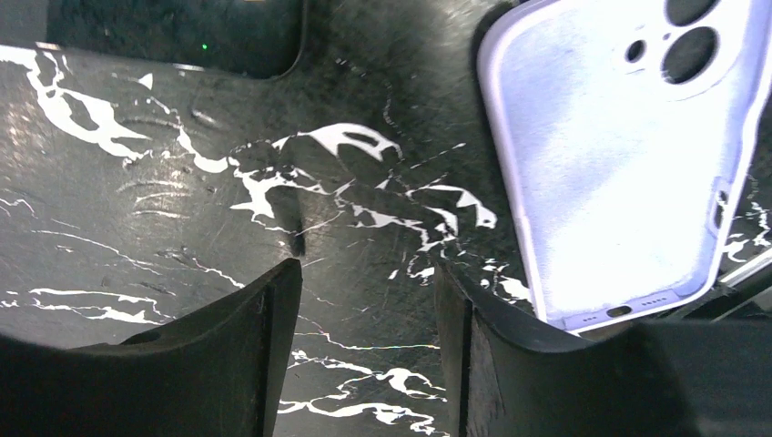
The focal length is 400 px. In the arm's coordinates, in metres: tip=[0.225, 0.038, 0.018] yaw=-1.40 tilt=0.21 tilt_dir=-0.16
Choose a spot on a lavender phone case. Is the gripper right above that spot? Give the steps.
Lavender phone case: at (625, 145)
Spot straight below the gripper: (364, 252)
Error right in the picture ≈ 0.090 m
Error up in the picture ≈ 0.044 m
Picture right, in the arm's axes = (cos(yaw), sin(yaw)) = (cos(-1.40), sin(-1.40)) = (0.170, -0.985)
Picture up, in the arm's axes = (-sin(yaw), cos(yaw)) = (0.985, 0.170)
Move = error right · picture right + error up · picture up = 0.090 · (0.170, -0.985) + 0.044 · (0.985, 0.170) = (0.059, -0.081) m
New position = tip + move = (0.225, 0.038) + (0.059, -0.081) = (0.284, -0.043) m
Length of the move = √(0.059² + (-0.081)²) = 0.100 m
Lined up (within 0.02 m)? 0.100 ≥ 0.02, so no
